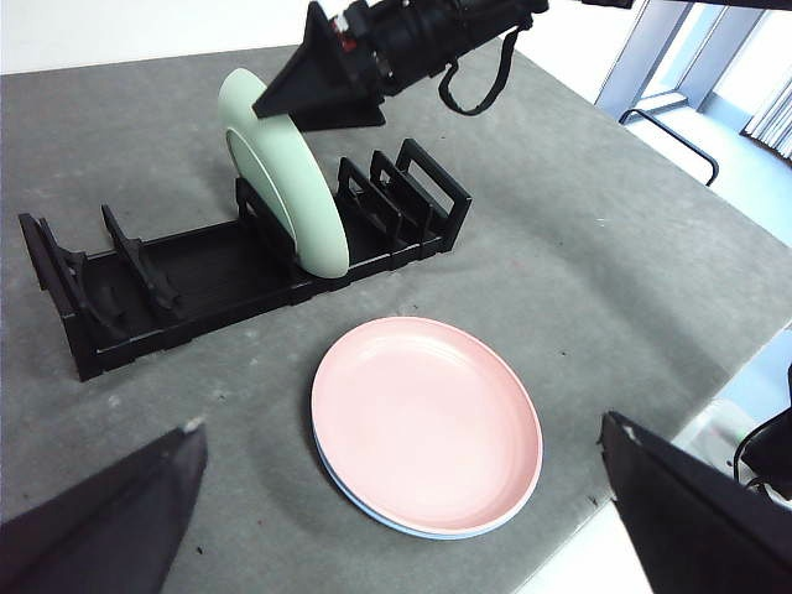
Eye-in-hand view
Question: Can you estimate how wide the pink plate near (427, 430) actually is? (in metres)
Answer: 0.199 metres

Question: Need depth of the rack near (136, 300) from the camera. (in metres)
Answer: 0.505 metres

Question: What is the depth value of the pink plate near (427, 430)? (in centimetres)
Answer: 48.5 centimetres

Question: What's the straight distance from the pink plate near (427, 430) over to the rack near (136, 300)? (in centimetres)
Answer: 28.3 centimetres

